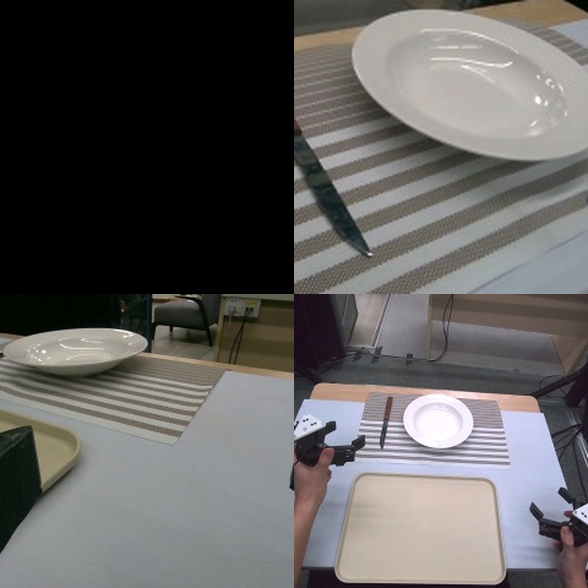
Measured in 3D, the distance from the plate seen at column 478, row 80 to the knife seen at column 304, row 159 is 19.5 cm.
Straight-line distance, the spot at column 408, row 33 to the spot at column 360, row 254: 23.3 cm.
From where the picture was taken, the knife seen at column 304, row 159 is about 28.4 cm away.
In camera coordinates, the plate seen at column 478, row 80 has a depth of 41.0 cm.
